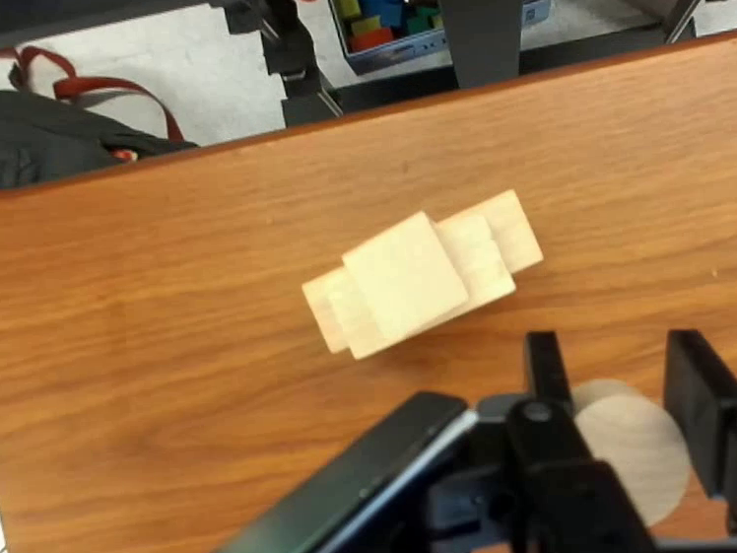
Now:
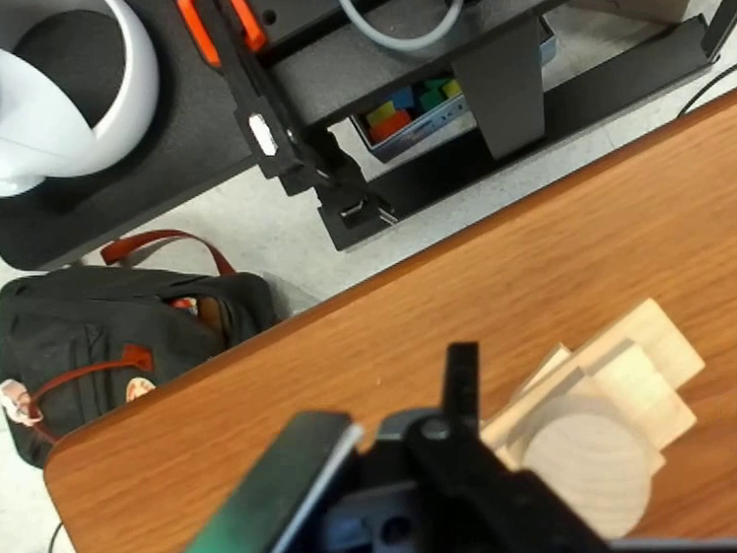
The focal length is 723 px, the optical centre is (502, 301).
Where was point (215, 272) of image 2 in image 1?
[163, 135]
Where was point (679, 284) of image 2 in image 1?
[554, 203]
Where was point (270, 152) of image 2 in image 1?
out of view
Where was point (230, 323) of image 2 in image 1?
hidden
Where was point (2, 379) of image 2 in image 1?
out of view
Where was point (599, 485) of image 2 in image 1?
[406, 301]
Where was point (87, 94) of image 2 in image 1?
out of view
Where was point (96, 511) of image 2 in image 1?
out of view
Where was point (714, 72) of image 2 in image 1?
hidden
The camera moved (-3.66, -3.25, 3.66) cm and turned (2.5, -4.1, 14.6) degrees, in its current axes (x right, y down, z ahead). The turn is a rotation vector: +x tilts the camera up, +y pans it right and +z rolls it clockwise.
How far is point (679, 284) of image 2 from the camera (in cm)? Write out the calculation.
Match in image 1: (554, 203)
Lens distortion: small
Corrected for the turn = (554, 203) rotated by (-2.5, 4.1, -14.6) degrees = (583, 218)
Disparity in x = 583 - 679 = -96 px
Pixels from centre = 583 - 502 = 81 px
Depth = (focal length × move right - pixels from centre × move ahead) / disparity = (723 × (-3.66) - 81 × 3.66) / (-96) = (-2646.18 - 296.46) / (-96) = -2942.64 / (-96) = 30.7 cm
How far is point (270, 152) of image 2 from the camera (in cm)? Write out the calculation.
Match in image 1: out of view, so can't triangulate
Depth ≈ 30.3 cm
